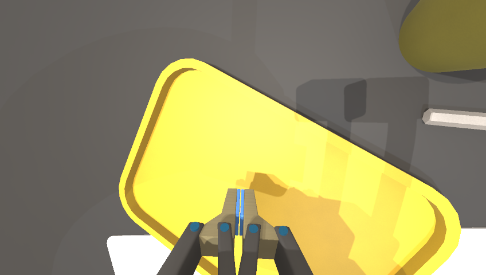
**on the wrist cam picture how far up or down is the driver bit from where the fingers aim
Use a full sentence.**
In the end effector frame, the vertical misalignment between the approach axis and the driver bit is 5.2 cm up.

**How far is the surface at (x=46, y=2) from the tool's pointing line, up or down, in the wrist camera image? Use a full sentence.**
Aligning the fingers with the surface at (x=46, y=2), as seen in the wrist camera, takes a vertical move of 11.8 cm up.

**The distance from the gripper fingertips to the tray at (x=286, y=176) is what? Use a full sentence.**
The separation between the fingertips and the tray measures 4.3 cm.

**I need to center on the driver bit. Shift left or right? Use a full sentence.**
Aligning the TCP with the driver bit requires a shift to the right.

**Is the fingertip distance to the surface at (x=163, y=176) shorter than 20 cm?**
yes

**With respect to the gripper, is the surface at (x=46, y=2) located on the left or on the right? Use a full sentence.**
With the gripper as reference, the surface at (x=46, y=2) sits to the left.

**left/right distance from the fingertips to the surface at (x=15, y=196)
Use a full sentence.**
With respect to the gripper tips, the lateral displacement of the surface at (x=15, y=196) is 31.4 cm to the left.

